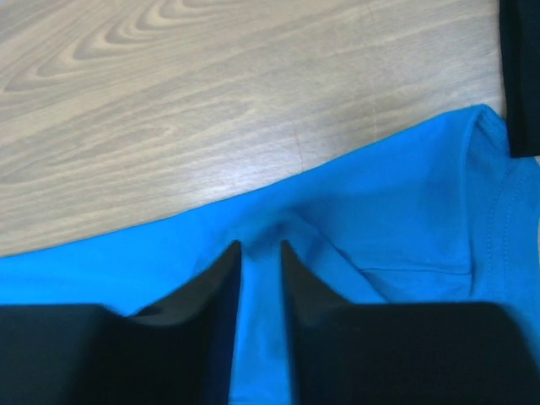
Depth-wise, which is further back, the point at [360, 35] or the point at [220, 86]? The point at [220, 86].
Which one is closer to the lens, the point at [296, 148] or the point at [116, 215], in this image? The point at [296, 148].
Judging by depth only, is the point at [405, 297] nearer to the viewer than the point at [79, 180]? Yes.
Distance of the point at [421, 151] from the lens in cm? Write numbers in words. Eighteen centimetres.
